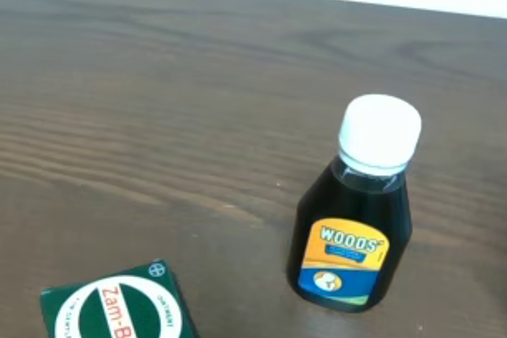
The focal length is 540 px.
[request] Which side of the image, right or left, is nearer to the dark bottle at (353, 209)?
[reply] right
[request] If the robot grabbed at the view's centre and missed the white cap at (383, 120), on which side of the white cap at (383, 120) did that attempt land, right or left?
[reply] left
